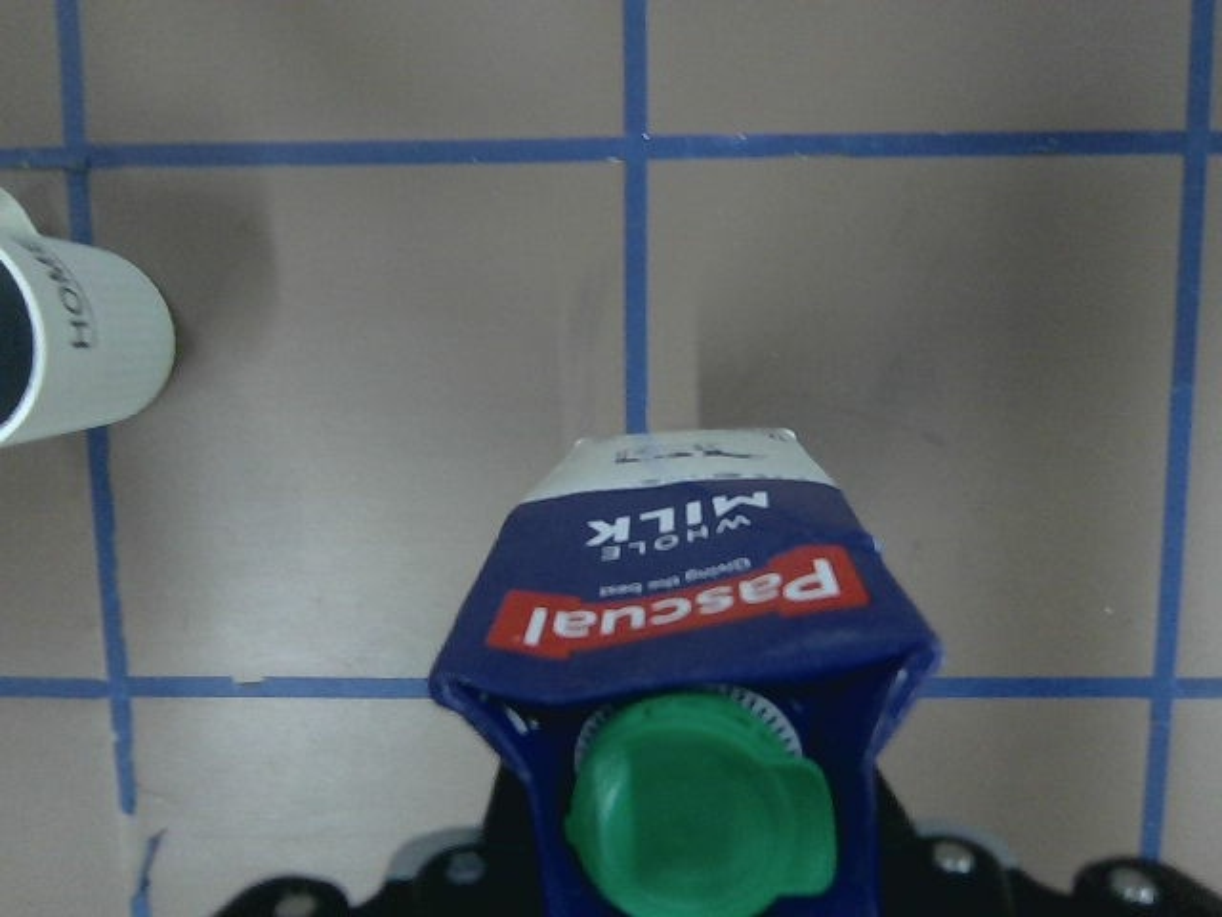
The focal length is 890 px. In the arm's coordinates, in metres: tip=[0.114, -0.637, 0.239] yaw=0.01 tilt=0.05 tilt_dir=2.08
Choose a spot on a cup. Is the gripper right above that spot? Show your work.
Cup: pixel (86, 329)
Spot straight below the gripper: (656, 551)
Gap right in the image ≈ -0.207 m
Gap up in the image ≈ 0.098 m
Image right, in the arm's axes = (cos(yaw), sin(yaw)) = (cos(0.01), sin(0.01)) = (1.000, 0.010)
Image up, in the arm's axes = (-sin(yaw), cos(yaw)) = (-0.010, 1.000)
Move = gap right · image right + gap up · image up = -0.207 · (1.000, 0.010) + 0.098 · (-0.010, 1.000) = (-0.208, 0.096) m
New position = tip + move = (0.114, -0.637) + (-0.208, 0.096) = (-0.094, -0.541) m
Distance to move = √((-0.208)² + 0.096²) = 0.229 m
Lined up (within 0.02 m)? 0.229 ≥ 0.02, so no
